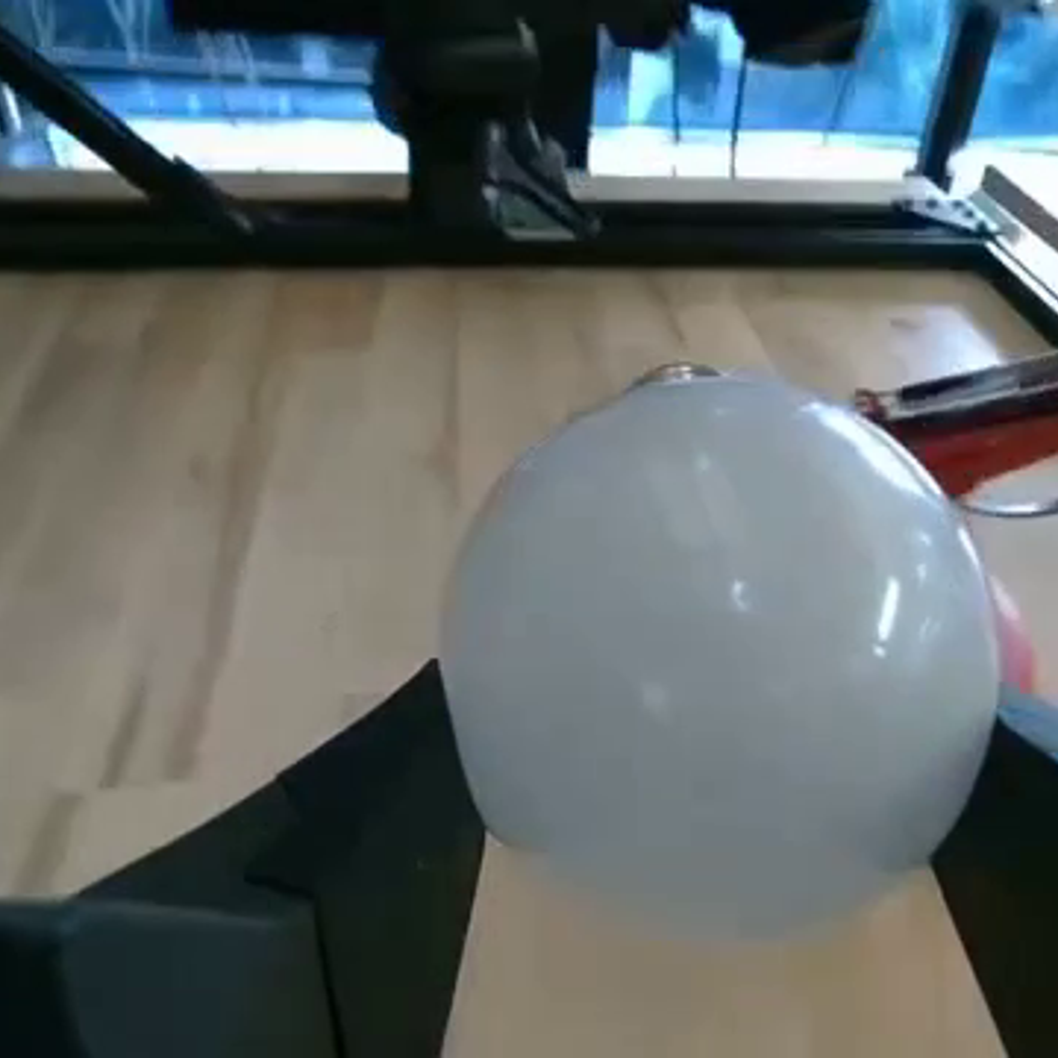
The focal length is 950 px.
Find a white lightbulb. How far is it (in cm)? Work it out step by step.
Position in the image: (718, 621)
Edge pixels: (471, 535), (976, 766)
Size in pixels = √((976 − 471)² + (766 − 535)²) = 555 px
Actual size ≈ 5.0 cm
Depth = focal length × actual size ÷ size in pixels = 950 × 5.0 ÷ 555 = 8.6 cm
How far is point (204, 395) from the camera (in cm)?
48.5
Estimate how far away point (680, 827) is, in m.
0.08
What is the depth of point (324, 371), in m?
0.51
